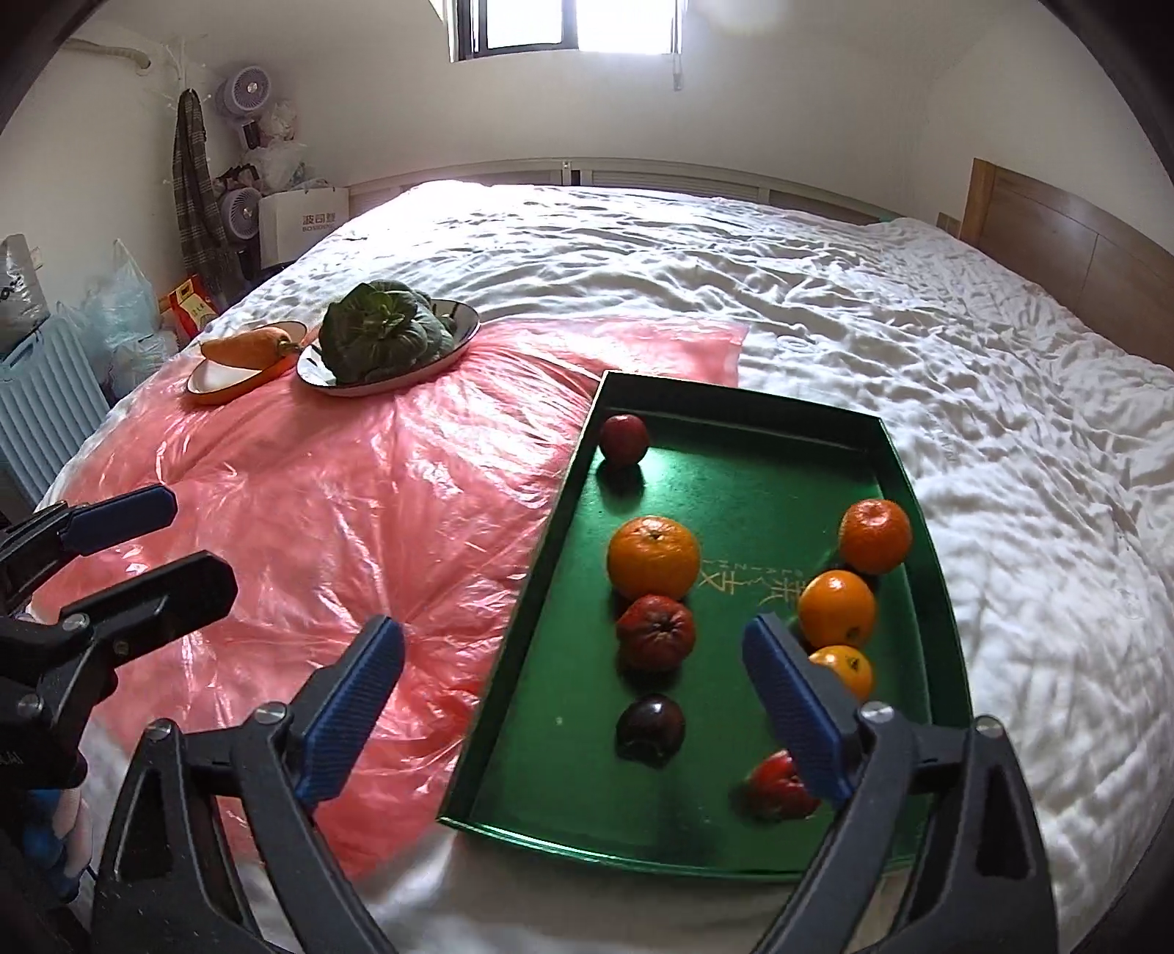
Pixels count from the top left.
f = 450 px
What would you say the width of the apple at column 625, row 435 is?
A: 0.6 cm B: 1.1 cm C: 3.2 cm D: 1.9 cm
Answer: C: 3.2 cm
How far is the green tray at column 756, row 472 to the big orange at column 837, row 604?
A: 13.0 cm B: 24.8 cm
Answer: A: 13.0 cm
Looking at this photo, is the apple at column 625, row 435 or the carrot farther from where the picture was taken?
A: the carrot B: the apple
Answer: A: the carrot
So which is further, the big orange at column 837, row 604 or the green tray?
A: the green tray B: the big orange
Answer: A: the green tray
